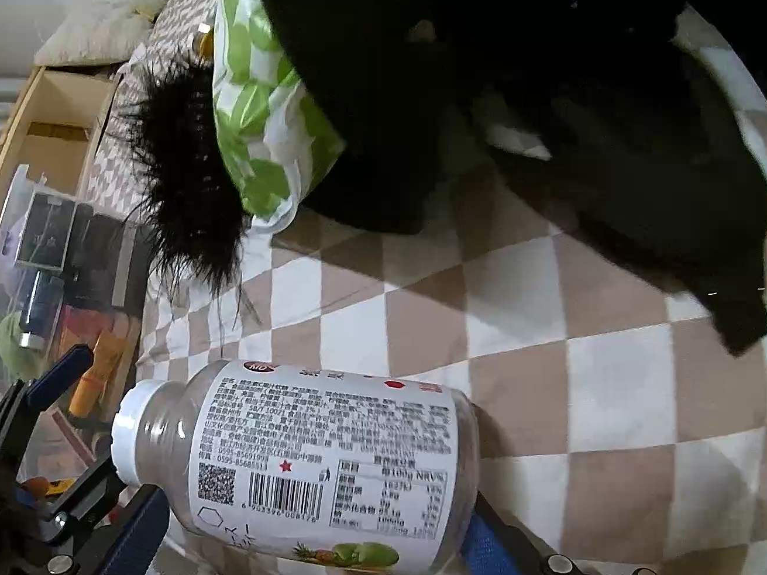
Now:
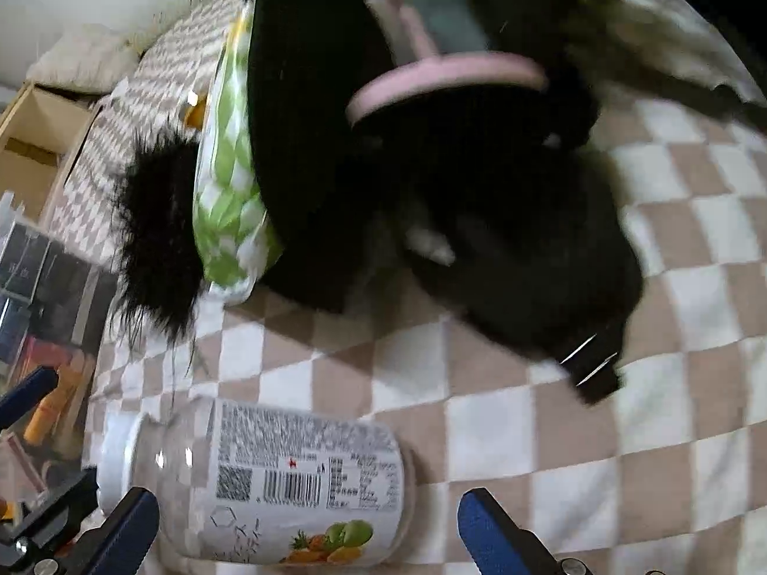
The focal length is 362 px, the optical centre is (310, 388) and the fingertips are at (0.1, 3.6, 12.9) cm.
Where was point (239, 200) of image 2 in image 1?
[264, 90]
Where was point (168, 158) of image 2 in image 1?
[185, 88]
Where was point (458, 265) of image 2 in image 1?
[558, 160]
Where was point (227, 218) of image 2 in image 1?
[251, 114]
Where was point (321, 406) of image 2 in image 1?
[398, 353]
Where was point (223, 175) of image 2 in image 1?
[239, 67]
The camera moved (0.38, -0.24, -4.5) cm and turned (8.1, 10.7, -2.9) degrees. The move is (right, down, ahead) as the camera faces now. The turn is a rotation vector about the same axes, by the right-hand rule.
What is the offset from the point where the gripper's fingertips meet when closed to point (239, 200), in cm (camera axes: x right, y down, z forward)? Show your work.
Same point in image 1: (264, 90)
Lens distortion: too large to triangulate
Depth ~ 13.7 cm
Right of the camera ~ -3.0 cm
Down from the camera ~ -8.0 cm
From the fingertips = (right, down, depth) - fingertips = (-3.0, -8.0, 13.7) - (0.1, 3.6, 12.9) = (-3.1, -11.6, 0.8) cm
Between the fingers? no
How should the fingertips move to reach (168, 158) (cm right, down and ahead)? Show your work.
Same point in image 1: (185, 88)
Lens distortion: too large to triangulate
Depth ~ 21.5 cm
Right of the camera ~ -10.6 cm
Down from the camera ~ -17.2 cm
From the fingertips = (right, down, depth) - fingertips = (-10.6, -17.2, 21.5) - (0.1, 3.6, 12.9) = (-10.7, -20.8, 8.6) cm
Between the fingers? no
